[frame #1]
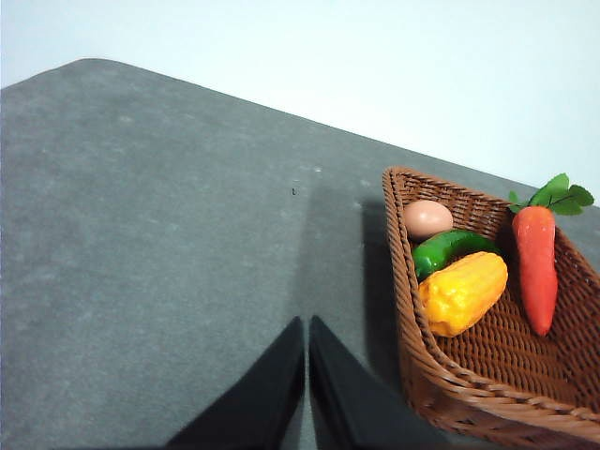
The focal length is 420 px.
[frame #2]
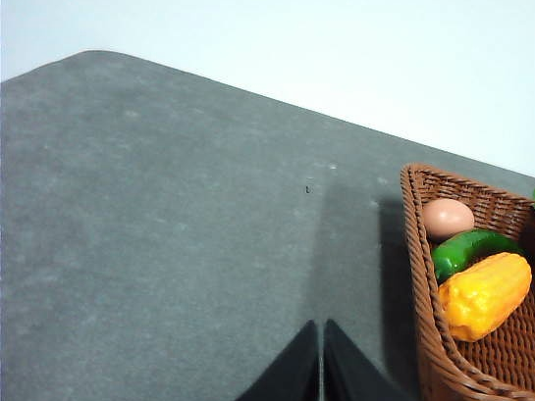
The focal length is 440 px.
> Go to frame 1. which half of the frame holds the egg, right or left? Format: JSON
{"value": "right"}
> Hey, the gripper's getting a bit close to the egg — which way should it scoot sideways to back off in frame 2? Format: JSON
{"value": "left"}
